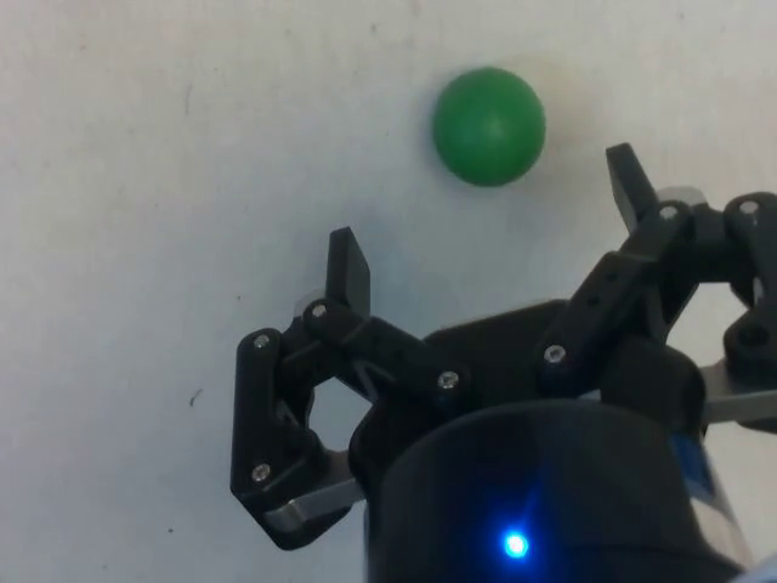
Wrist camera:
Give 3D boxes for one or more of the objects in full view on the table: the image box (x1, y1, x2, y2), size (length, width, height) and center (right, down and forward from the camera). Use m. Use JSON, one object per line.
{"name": "green ball", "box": [432, 67, 545, 186], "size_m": [0.041, 0.037, 0.041], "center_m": [0.038, -0.068, 0.287]}

